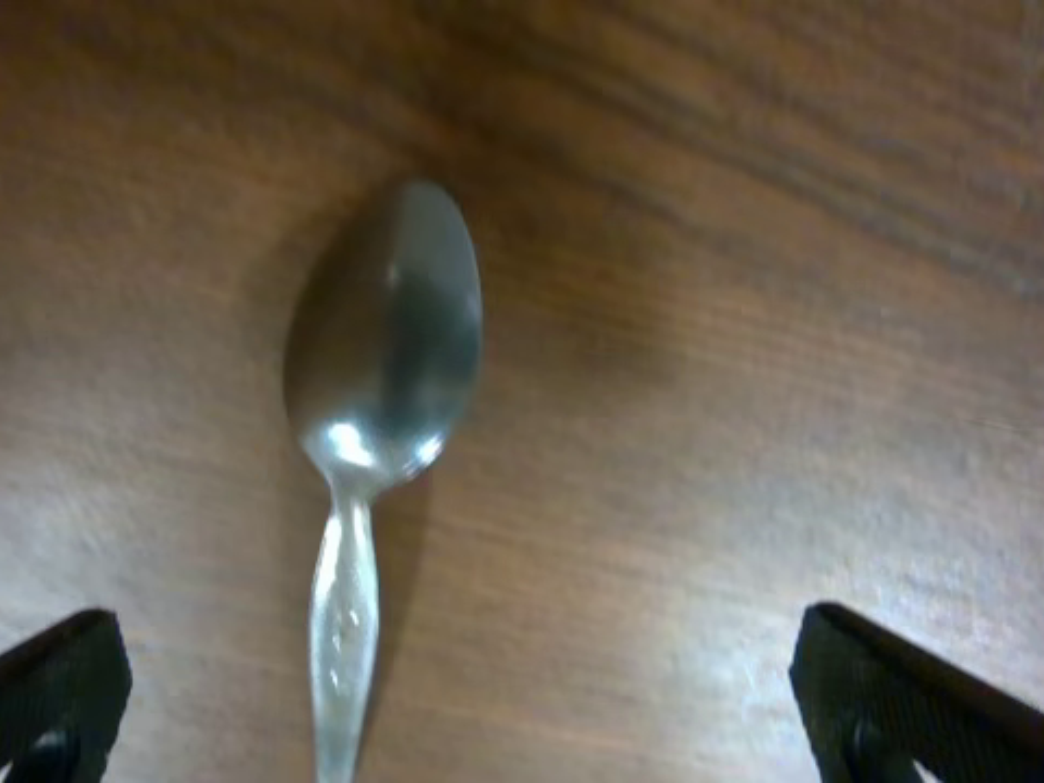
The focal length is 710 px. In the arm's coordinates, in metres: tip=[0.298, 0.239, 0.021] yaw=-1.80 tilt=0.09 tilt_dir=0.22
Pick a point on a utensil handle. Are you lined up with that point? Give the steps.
Utensil handle: at (344, 610)
Where the gripper would land: (467, 518)
Gap right in the picture ~ -0.021 m
Gap up in the picture ~ -0.013 m
Picture right, in the arm's axes = (cos(yaw), sin(yaw)) = (cos(-1.80), sin(-1.80)) = (-0.227, -0.974)
Picture up, in the arm's axes = (-sin(yaw), cos(yaw)) = (0.974, -0.227)
Move = gap right * picture right + gap up * picture up = -0.021 * (-0.227, -0.974) + (-0.013) * (0.974, -0.227) = (-0.008, 0.023) m
New position = tip + move = (0.298, 0.239) + (-0.008, 0.023) = (0.290, 0.262) m
Length of the move = sqrt((-0.008)**2 + 0.023**2) = 0.024 m
Lined up (within 0.02 m)? 0.024 >= 0.02, so no
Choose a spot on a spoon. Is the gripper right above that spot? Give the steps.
Spoon: at (383, 349)
Where the gripper would land: (467, 518)
Gap right in the picture ~ -0.011 m
Gap up in the picture ~ 0.035 m
Picture right, in the arm's axes = (cos(yaw), sin(yaw)) = (cos(-1.80), sin(-1.80)) = (-0.227, -0.974)
Picture up, in the arm's axes = (-sin(yaw), cos(yaw)) = (0.974, -0.227)
Move = gap right * picture right + gap up * picture up = -0.011 * (-0.227, -0.974) + 0.035 * (0.974, -0.227) = (0.037, 0.003) m
New position = tip + move = (0.298, 0.239) + (0.037, 0.003) = (0.335, 0.242) m
Length of the move = sqrt(0.037**2 + 0.003**2) = 0.037 m
Lined up (within 0.02 m)? 0.037 >= 0.02, so no
